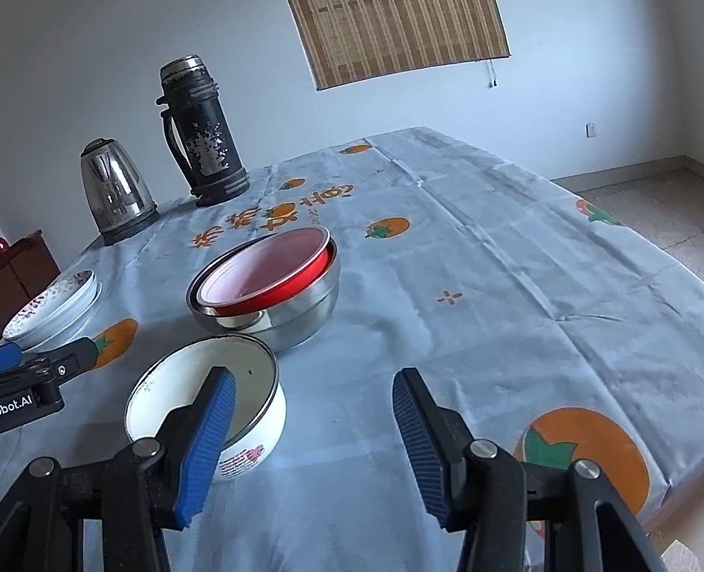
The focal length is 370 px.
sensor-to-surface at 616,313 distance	9 in
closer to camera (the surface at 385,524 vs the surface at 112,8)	the surface at 385,524
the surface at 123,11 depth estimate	53 in
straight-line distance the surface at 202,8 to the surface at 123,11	20 in
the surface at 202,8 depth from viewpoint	58 in
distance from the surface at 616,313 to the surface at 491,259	5 in
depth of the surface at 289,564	6 in
